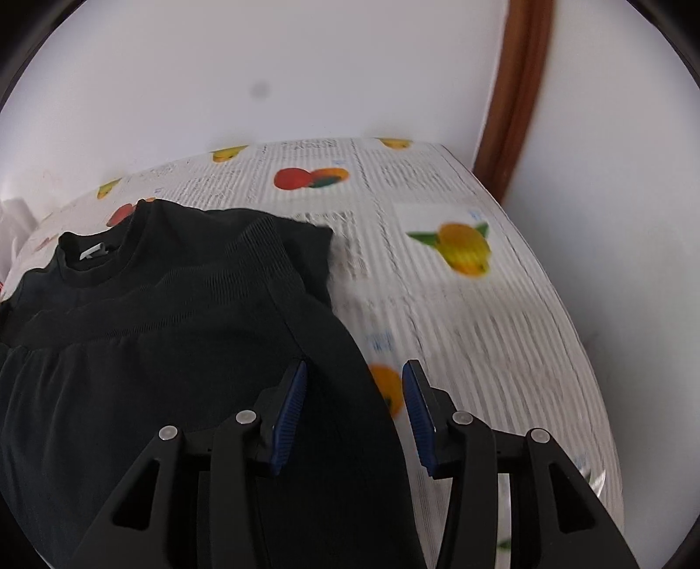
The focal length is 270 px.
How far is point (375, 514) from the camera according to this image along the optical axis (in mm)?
93

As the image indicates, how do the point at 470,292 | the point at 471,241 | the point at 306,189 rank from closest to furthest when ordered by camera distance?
the point at 470,292
the point at 471,241
the point at 306,189

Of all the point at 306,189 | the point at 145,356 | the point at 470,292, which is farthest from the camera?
the point at 306,189

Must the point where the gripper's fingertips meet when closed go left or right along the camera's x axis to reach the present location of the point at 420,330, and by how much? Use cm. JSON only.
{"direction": "right", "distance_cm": 4.1}

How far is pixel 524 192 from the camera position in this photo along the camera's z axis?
1.146ft

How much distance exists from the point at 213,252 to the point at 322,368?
0.395ft

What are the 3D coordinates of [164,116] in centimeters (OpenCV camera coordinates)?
(-27.9, -26.7, 24.8)

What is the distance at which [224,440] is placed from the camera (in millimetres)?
63

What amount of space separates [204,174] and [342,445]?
0.339 m

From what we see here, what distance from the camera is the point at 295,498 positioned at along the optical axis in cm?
9.6

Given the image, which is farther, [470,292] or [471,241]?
[471,241]

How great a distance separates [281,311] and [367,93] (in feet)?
1.109

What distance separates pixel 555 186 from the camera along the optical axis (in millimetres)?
282

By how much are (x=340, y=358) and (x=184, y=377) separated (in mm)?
91

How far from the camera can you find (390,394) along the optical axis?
0.145 m

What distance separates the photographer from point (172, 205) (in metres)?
0.193

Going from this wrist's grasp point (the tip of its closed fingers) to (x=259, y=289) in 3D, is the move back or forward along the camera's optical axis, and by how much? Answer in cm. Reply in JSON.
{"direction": "forward", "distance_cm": 2.7}

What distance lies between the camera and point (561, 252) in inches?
11.74

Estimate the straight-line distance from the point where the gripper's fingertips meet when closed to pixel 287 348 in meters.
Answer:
0.040

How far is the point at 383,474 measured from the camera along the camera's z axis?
0.105m

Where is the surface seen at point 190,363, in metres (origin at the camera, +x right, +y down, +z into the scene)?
(-0.094, 0.037, 0.130)

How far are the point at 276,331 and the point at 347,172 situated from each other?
0.212 metres

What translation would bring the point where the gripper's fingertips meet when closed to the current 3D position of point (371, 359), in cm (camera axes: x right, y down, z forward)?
(0.8, -0.1, 2.7)

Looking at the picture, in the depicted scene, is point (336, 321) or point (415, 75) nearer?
point (336, 321)

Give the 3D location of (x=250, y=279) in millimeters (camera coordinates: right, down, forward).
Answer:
(-66, -13, 159)

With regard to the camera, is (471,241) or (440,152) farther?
(440,152)

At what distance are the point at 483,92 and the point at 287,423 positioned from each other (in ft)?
1.596
